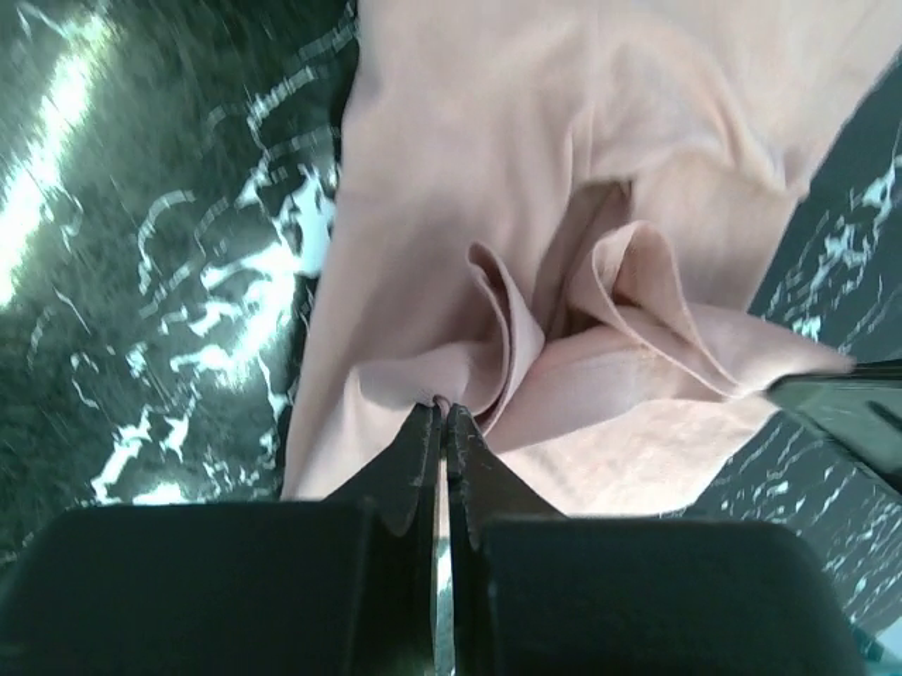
The straight-line distance between the gripper tips and the pink cloth at pixel (574, 182) is 113 mm.
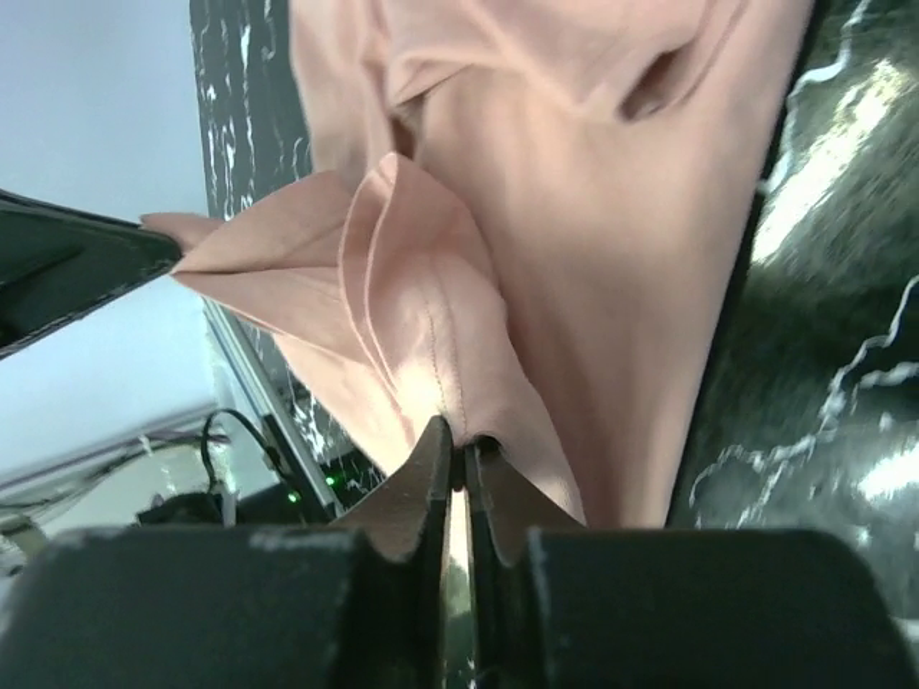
The straight-line distance between the gripper tips and the pink cloth at pixel (503, 254) is 68 mm.
